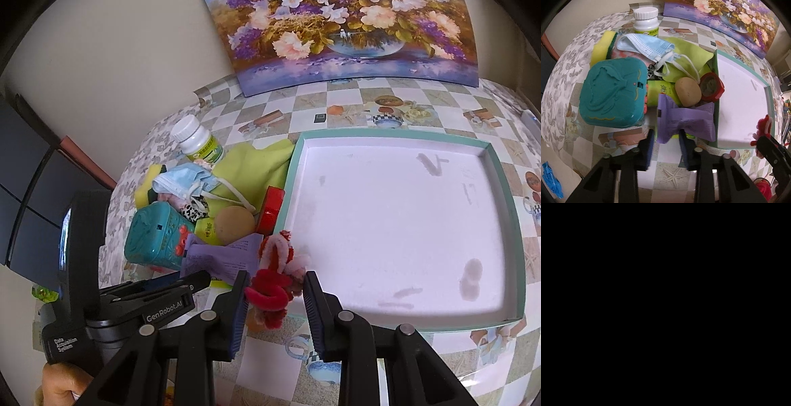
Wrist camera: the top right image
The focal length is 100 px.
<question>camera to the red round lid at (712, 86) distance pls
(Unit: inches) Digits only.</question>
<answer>6.9</answer>
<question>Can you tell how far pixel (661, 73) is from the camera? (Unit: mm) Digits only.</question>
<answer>143</answer>
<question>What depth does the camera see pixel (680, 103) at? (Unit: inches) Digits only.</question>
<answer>6.0</answer>
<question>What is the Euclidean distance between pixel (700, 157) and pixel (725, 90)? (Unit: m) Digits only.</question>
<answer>0.184</answer>
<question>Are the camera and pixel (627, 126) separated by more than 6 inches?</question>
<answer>No.</answer>
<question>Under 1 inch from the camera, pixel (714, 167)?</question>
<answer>No.</answer>
